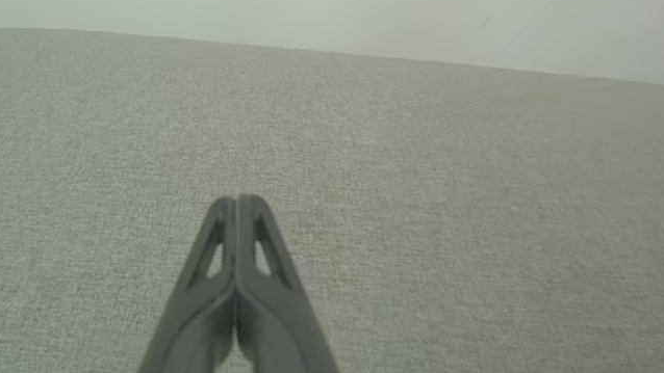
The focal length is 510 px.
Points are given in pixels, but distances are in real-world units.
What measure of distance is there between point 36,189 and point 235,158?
4.55 inches

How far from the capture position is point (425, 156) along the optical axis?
13.28 inches

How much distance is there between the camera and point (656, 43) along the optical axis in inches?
28.64

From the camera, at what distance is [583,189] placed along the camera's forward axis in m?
0.336

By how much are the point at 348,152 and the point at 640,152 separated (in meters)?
0.213

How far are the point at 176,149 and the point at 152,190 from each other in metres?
0.041

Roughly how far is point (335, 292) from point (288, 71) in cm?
23.7

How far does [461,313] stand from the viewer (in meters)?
0.243

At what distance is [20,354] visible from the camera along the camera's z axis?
179 millimetres

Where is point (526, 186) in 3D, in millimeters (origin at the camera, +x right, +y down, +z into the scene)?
(113, 0, 327)

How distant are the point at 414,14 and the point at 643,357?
515mm

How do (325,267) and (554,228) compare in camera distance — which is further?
(554,228)

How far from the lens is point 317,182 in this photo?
0.968 feet

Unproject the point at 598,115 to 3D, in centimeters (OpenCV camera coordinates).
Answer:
(20.5, -5.5, 43.8)

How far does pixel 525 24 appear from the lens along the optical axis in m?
0.694

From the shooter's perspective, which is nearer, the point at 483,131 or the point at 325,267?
the point at 325,267

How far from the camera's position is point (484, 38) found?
0.698 meters

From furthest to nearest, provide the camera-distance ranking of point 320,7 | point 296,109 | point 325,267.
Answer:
point 320,7, point 296,109, point 325,267

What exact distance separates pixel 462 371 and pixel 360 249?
7.2 cm

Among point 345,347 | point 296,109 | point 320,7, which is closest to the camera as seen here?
point 345,347

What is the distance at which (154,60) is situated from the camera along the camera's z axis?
0.402m

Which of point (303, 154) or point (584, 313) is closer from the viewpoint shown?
point (584, 313)

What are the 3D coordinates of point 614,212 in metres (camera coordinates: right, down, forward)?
(0.160, 0.015, 0.322)
